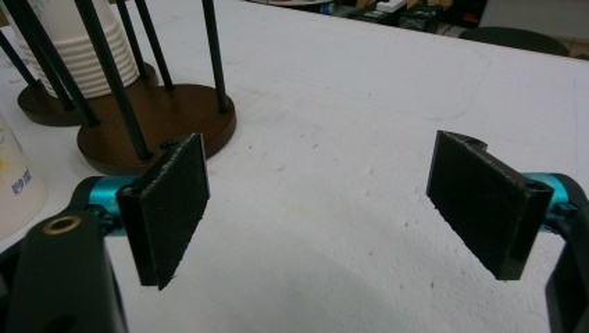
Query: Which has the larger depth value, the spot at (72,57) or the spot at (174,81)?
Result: The spot at (174,81).
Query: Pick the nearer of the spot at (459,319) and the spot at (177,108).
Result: The spot at (459,319).
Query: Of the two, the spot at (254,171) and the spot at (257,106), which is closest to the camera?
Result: The spot at (254,171).
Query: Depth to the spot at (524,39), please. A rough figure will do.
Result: Approx. 96 cm.
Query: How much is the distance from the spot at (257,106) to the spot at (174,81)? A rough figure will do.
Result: Approx. 10 cm.
